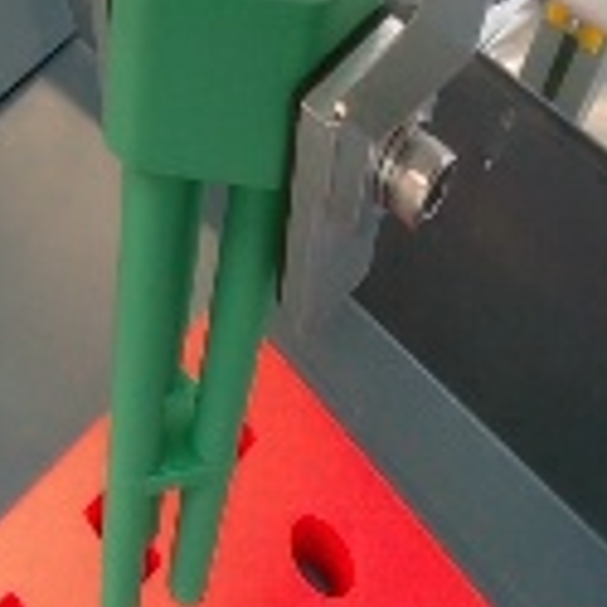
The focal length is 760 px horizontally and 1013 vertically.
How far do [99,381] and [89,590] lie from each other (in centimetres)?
12.6

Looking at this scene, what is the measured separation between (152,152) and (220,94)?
0.56 inches

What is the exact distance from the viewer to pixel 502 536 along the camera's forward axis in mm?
465

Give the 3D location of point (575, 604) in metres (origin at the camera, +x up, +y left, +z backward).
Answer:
(-0.130, -0.155, -0.455)

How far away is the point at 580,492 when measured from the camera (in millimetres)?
473

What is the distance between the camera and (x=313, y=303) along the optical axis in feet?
0.457

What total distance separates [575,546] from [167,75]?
16.39 inches

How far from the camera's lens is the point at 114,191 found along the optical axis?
0.529m

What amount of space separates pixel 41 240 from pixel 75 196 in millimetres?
36

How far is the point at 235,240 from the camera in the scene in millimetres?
147

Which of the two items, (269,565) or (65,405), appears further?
(65,405)

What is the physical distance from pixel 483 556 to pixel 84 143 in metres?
0.342

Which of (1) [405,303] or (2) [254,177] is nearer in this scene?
(2) [254,177]

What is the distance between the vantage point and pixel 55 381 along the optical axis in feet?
1.516

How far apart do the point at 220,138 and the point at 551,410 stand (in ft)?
1.242

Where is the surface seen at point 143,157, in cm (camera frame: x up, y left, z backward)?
(1.9, 2.7, -12.8)

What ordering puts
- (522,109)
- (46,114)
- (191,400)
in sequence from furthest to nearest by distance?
1. (46,114)
2. (522,109)
3. (191,400)

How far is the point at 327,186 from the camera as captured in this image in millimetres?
121

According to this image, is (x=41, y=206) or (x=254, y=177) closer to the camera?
(x=254, y=177)

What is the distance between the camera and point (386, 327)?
1.681ft

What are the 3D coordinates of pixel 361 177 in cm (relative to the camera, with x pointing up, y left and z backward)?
(1.5, -0.9, -12.0)

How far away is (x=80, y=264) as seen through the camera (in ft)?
1.639

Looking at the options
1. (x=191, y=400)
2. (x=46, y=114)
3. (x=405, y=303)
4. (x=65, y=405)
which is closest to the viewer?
(x=191, y=400)
